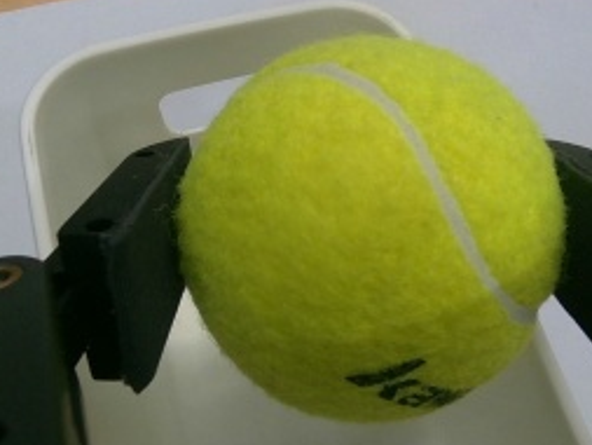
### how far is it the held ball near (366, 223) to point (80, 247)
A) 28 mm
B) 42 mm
B) 42 mm

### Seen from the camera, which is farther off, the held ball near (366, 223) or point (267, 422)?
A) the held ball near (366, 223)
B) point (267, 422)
B) point (267, 422)

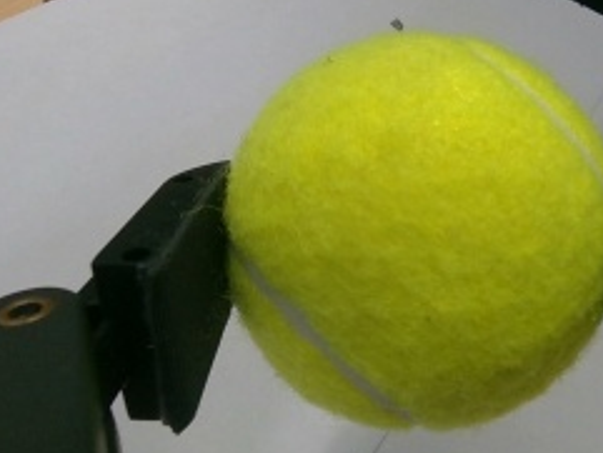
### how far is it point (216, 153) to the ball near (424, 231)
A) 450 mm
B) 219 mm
B) 219 mm

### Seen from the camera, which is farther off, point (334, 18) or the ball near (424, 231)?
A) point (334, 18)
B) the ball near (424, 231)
A) point (334, 18)

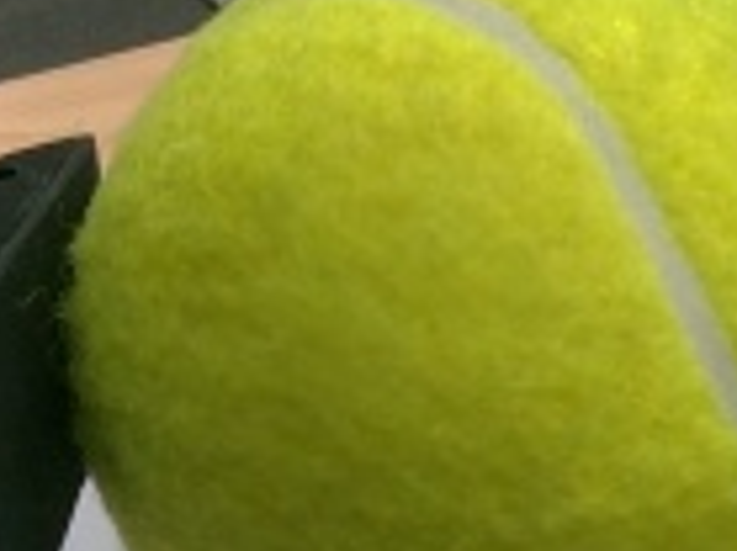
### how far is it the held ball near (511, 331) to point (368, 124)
16 mm

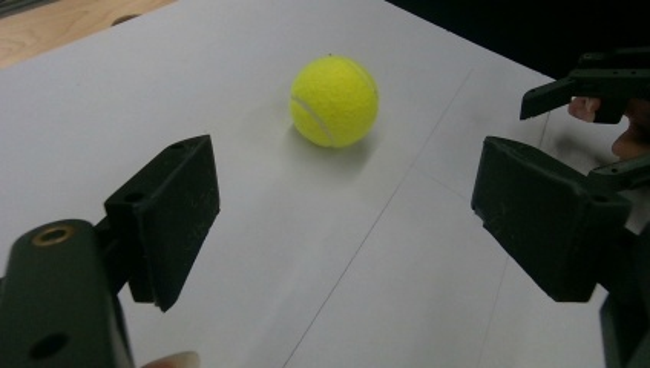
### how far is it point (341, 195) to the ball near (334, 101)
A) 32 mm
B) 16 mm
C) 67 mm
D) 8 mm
C) 67 mm

